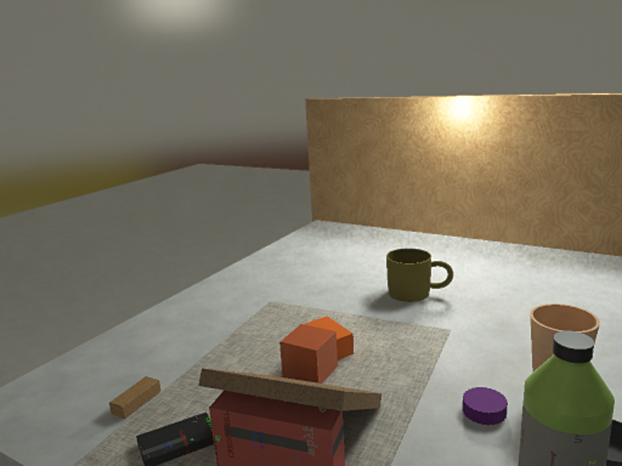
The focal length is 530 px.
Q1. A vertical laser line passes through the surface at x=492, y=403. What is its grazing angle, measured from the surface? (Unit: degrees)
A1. 90°

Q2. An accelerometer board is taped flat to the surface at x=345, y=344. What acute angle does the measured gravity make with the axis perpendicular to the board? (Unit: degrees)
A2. 89°

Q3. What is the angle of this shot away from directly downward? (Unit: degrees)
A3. 72°

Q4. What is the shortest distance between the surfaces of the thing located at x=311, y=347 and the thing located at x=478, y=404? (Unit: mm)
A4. 169 mm

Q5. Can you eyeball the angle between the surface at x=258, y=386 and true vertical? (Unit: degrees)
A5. 35°

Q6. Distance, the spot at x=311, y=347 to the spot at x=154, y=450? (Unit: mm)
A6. 211 mm

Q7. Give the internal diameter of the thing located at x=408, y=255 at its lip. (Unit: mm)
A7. 72 mm

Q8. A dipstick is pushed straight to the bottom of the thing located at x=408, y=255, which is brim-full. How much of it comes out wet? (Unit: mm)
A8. 65 mm

